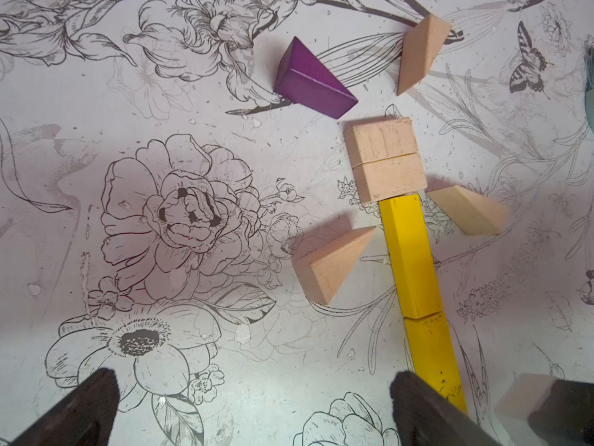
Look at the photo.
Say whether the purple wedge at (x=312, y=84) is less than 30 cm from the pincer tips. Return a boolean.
true
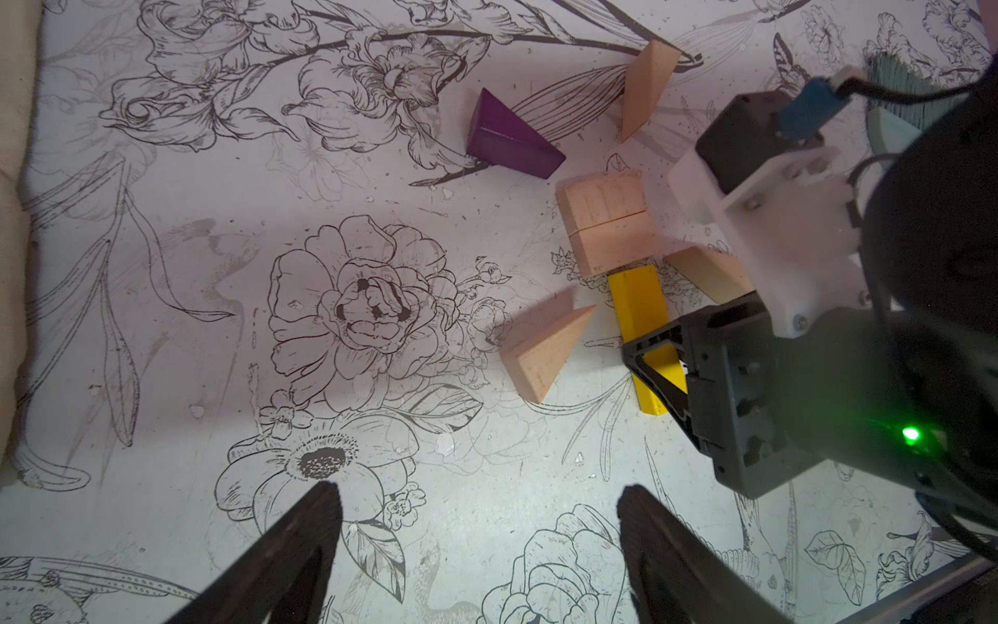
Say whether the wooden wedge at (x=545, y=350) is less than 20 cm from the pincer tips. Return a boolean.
true
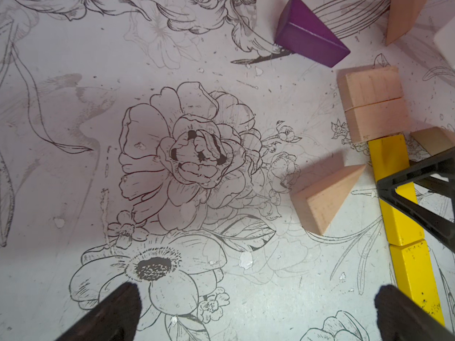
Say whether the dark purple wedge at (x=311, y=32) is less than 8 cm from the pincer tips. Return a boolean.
false
